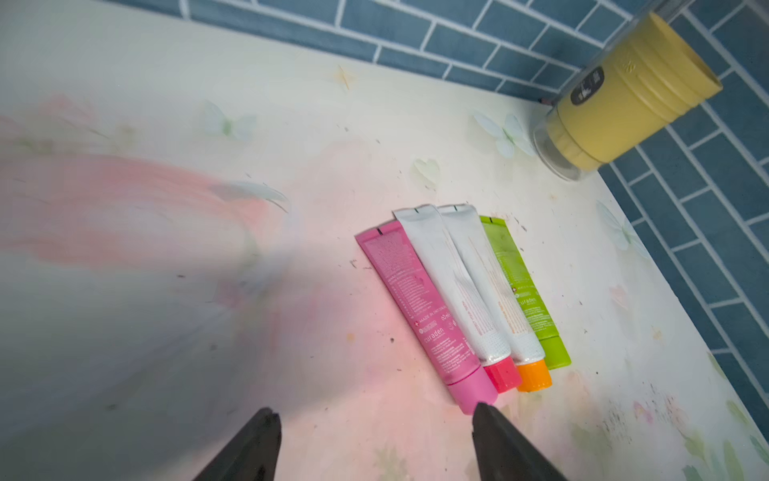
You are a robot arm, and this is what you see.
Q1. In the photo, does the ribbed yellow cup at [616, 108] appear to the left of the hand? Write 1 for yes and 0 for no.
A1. 0

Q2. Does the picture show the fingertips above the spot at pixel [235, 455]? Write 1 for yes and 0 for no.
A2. 1

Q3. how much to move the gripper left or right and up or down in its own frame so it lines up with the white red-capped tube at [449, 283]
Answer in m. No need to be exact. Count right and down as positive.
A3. [0.06, 0.03]

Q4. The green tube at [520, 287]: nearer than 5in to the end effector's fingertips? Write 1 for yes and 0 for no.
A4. 0

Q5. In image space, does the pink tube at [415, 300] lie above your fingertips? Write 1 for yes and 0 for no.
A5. 1

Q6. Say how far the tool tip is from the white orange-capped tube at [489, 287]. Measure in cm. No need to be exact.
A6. 17

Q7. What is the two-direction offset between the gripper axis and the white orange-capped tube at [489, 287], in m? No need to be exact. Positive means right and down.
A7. [0.10, 0.04]

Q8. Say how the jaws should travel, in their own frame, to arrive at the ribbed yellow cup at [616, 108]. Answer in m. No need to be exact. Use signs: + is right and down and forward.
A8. [0.29, -0.09, 0.30]

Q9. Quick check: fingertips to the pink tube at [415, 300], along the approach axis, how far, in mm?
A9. 105

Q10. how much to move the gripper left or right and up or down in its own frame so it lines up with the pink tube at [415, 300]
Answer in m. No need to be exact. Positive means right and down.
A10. [0.03, 0.04]

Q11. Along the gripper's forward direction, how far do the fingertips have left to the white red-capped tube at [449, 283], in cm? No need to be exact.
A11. 12

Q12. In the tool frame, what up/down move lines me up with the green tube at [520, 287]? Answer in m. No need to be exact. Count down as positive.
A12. 0.05

